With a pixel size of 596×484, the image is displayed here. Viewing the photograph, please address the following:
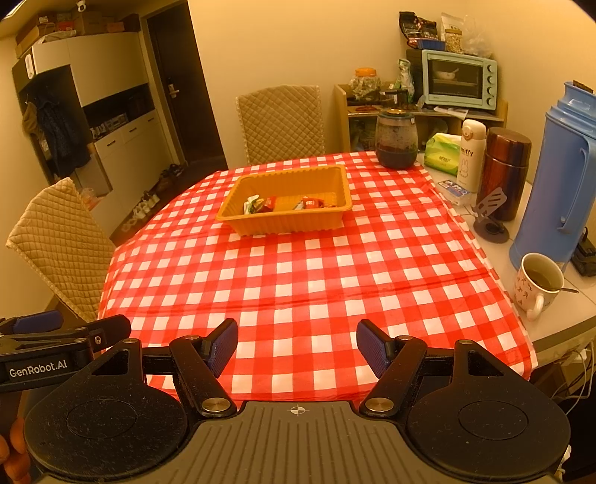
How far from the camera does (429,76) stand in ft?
3.411

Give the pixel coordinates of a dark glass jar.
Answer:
[395, 140]

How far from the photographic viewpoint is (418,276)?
438 mm

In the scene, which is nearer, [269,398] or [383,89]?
[269,398]

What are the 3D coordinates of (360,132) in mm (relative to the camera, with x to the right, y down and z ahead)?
(362, -723, 1470)

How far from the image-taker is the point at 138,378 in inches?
2.41

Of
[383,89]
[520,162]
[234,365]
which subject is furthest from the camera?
[383,89]

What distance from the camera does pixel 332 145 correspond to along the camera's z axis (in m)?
1.587

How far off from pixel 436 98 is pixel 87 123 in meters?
2.597

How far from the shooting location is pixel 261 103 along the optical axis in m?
1.262

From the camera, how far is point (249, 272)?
51.2 cm

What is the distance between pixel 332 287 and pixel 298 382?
171mm

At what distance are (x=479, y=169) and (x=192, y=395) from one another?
0.746 m

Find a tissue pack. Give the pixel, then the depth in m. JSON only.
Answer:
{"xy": [442, 153], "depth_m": 0.693}

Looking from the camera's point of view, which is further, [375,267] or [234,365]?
[375,267]

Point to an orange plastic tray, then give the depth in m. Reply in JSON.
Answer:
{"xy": [282, 223], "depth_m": 0.557}

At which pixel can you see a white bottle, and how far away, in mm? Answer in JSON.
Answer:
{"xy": [471, 155], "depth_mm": 552}

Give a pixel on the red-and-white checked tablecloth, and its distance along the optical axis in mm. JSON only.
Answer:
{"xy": [298, 276], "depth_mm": 485}

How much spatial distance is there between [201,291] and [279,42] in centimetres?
145.3

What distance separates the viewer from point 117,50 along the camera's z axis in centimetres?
180.7

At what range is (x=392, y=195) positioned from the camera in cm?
63.8

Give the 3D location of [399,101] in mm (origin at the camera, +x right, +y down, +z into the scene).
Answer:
(506, -773, 1163)

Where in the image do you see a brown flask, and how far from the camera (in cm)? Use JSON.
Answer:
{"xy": [506, 171], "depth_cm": 44.6}
